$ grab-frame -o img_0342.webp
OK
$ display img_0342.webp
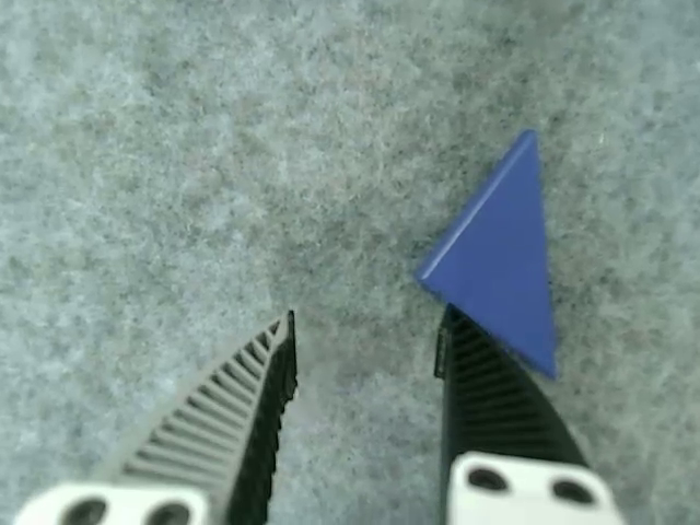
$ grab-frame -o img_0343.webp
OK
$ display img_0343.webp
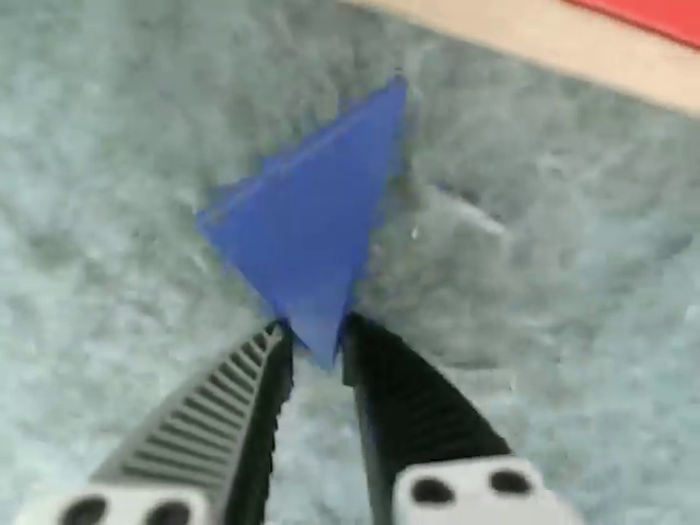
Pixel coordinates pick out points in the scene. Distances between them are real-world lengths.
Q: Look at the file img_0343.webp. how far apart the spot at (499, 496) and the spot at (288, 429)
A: Roughly 3in.
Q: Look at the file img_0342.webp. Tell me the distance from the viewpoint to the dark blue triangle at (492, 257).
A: That's 5in.
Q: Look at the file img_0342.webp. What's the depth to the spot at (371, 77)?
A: 5in or so.
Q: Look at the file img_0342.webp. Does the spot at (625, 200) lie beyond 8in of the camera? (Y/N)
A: N
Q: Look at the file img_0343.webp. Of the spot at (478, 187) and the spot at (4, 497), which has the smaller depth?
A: That would be the spot at (478, 187).
